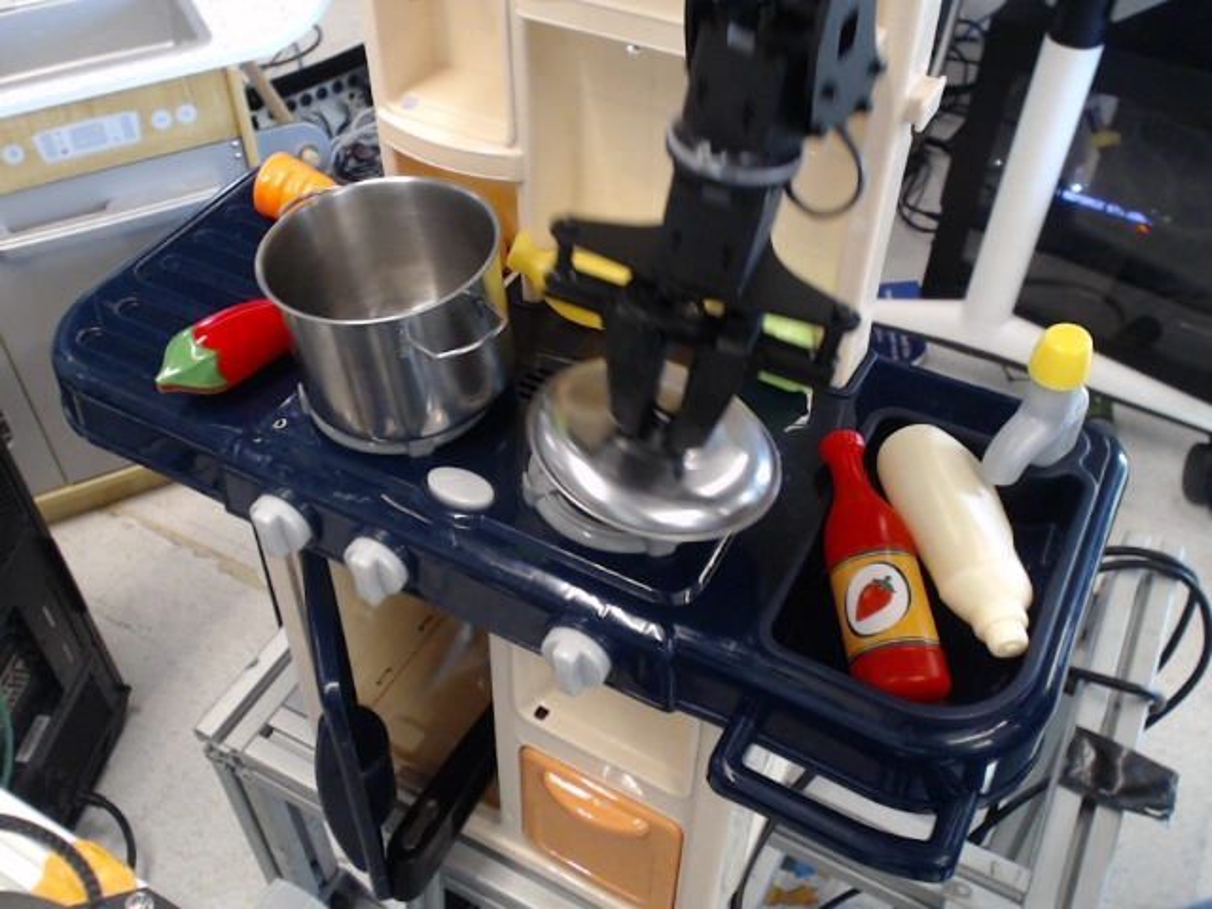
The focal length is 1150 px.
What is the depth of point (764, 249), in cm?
37.4
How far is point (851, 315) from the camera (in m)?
0.360
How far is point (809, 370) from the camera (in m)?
0.368
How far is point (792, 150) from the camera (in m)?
0.330
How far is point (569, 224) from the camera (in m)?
0.372
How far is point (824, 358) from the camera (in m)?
0.366
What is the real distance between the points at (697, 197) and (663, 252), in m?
0.023
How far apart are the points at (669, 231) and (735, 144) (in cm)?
3.7
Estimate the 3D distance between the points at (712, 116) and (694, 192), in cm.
2.3
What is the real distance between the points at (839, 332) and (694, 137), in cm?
7.5
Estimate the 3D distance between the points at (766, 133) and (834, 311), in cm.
7.0
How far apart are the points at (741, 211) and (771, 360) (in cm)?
5.7
